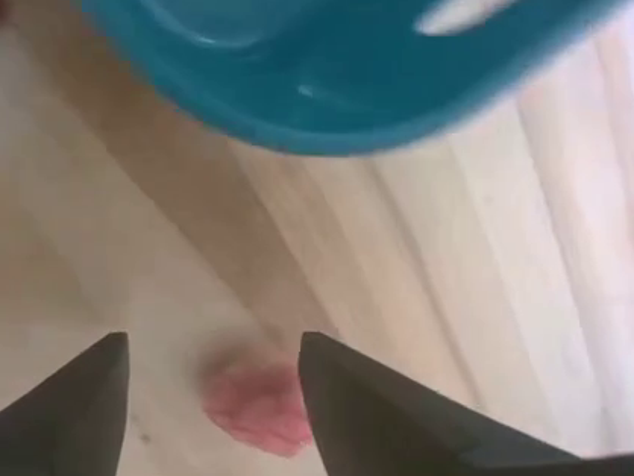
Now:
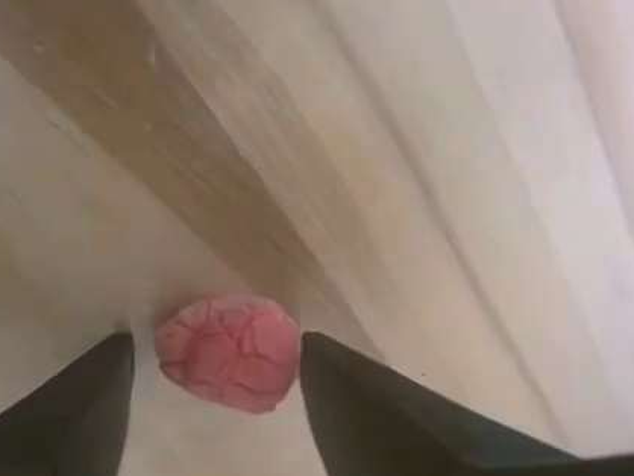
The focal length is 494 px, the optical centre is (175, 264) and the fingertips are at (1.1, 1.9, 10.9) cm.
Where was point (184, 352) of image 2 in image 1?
[232, 404]
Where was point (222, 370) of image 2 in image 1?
[262, 421]
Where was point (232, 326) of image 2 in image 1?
[272, 387]
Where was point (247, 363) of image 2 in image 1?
[283, 417]
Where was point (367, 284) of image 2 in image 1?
[371, 348]
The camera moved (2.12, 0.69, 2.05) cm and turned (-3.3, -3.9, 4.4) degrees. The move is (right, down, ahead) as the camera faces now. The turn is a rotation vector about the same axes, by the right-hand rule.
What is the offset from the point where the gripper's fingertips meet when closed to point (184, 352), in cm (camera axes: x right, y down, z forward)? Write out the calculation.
Match in image 1: (232, 404)
Lens distortion: small
With the camera's turn undone = (232, 404) rotated by (3.3, 3.9, -4.4) degrees = (275, 369)
Shift in x = 275 − 184 = 91 px
Pixels from centre = 275 − 175 = 100 px
Depth = (focal length × move right − pixels from centre × move ahead) / shift = (494 × 2.12 − 100 × 2.05) / 91 = (1047.28 − 205) / 91 = 842.28 / 91 = 9.3 cm
Right of the camera = (x − centre x) × depth / focal length = (184 − 175) × 9.3 / 494 = 0.2 cm
Down from the camera = (y − centre y) × depth / focal length = (352 − 264) × 9.3 / 494 = 1.7 cm
Offset = (right, down, depth) − fingertips = (0.2, 1.7, 9.3) − (1.1, 1.9, 10.9) = (-0.9, -0.2, -1.6) cm
Between the fingers? yes
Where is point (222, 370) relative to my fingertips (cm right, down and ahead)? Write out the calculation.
Match in image 1: (262, 421)
Lens distortion: small
With the camera's turn undone = (262, 421) rotated by (3.3, 3.9, -4.4) degrees = (306, 384)
Shift in x = 306 − 222 = 84 px
Pixels from centre = 306 − 175 = 131 px
Depth = (focal length × move right − pixels from centre × move ahead) / shift = (494 × 2.12 − 131 × 2.05) / 84 = (1047.28 − 268.55) / 84 = 778.73 / 84 = 9.3 cm
Right of the camera = (x − centre x) × depth / focal length = (222 − 175) × 9.3 / 494 = 0.9 cm
Down from the camera = (y − centre y) × depth / focal length = (370 − 264) × 9.3 / 494 = 2.0 cm
Offset = (right, down, depth) − fingertips = (0.9, 2.0, 9.3) − (1.1, 1.9, 10.9) = (-0.2, 0.1, -1.6) cm
Between the fingers? yes
